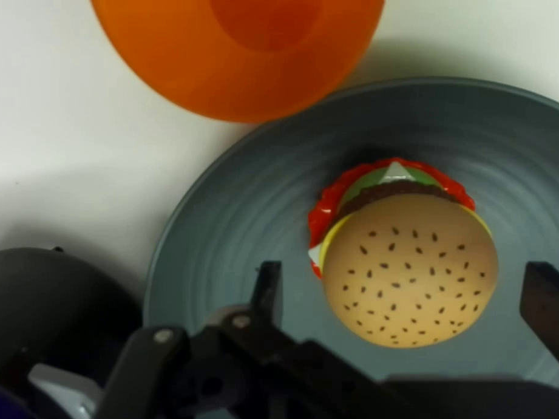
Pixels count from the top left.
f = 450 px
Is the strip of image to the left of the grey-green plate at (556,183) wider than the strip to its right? Yes
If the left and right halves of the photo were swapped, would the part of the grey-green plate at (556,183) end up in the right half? No
